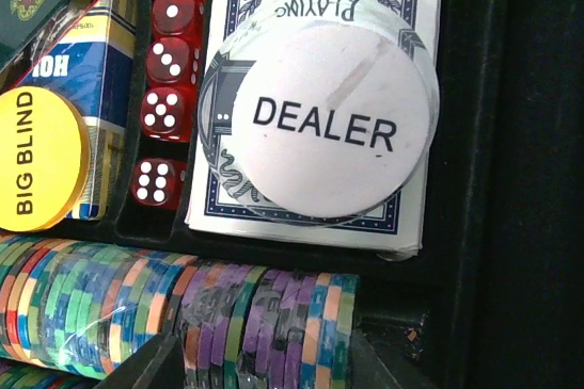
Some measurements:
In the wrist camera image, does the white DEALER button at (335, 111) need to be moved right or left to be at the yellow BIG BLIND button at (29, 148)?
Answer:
left
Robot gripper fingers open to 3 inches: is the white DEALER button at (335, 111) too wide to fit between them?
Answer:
nope
